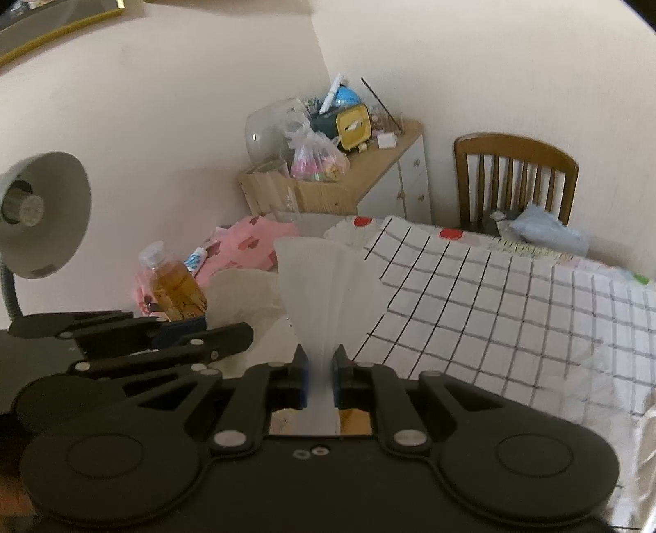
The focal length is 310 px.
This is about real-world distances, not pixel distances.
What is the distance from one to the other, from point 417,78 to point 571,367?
1014 millimetres

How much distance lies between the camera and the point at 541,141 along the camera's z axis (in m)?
0.766

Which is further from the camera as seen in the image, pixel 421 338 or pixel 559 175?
pixel 559 175

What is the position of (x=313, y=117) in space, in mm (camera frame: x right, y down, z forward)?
(-32, -499, 846)

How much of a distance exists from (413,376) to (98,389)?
1.063 ft

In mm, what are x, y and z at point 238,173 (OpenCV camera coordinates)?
(-238, -299, 797)

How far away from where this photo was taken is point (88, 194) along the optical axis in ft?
0.884

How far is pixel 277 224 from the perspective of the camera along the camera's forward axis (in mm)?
629

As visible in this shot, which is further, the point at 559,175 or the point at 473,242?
the point at 559,175

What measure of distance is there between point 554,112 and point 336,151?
2.504 feet

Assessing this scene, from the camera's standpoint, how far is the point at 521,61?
2.054 feet

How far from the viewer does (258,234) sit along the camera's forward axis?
25.37 inches

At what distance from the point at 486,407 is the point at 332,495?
0.049 m

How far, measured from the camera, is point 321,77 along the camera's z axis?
0.987 m

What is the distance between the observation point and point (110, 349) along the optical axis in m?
0.140

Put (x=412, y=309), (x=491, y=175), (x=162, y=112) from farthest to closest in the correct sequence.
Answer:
(x=491, y=175)
(x=162, y=112)
(x=412, y=309)

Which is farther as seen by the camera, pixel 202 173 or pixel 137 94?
pixel 202 173

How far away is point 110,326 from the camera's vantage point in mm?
143

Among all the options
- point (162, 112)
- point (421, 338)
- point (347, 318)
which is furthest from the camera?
point (162, 112)

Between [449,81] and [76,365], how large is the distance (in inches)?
45.41

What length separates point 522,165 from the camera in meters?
0.818

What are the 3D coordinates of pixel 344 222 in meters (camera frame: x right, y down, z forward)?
(0.044, -0.121, 0.630)

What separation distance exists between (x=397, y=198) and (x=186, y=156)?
59.9cm
